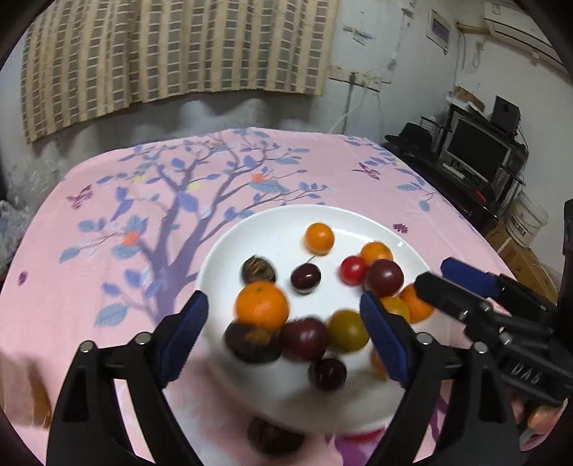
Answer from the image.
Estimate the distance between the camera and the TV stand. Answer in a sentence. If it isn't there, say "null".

The camera is 34.3 in from the TV stand.

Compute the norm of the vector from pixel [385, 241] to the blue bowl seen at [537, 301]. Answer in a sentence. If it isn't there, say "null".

null

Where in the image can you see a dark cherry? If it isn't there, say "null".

[305, 278]

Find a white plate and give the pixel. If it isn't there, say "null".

[272, 226]

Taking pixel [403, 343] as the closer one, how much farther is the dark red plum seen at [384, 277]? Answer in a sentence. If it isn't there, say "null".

My estimate is 4.9 in.

